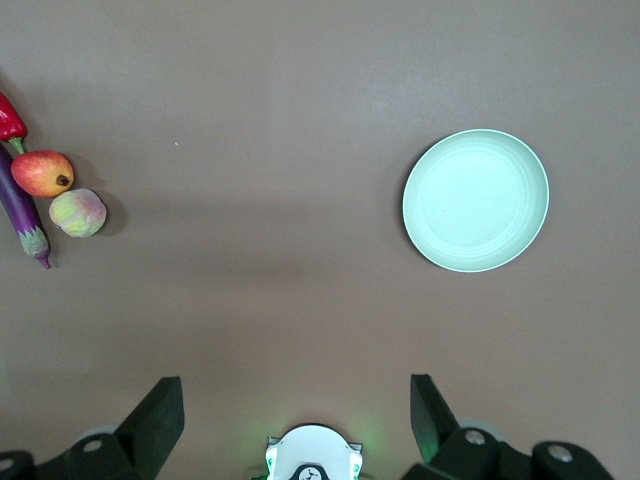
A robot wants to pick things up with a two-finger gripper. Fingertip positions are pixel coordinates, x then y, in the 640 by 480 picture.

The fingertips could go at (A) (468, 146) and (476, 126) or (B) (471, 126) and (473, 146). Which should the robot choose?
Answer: B

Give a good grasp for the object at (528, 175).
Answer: [[432, 267], [446, 243]]

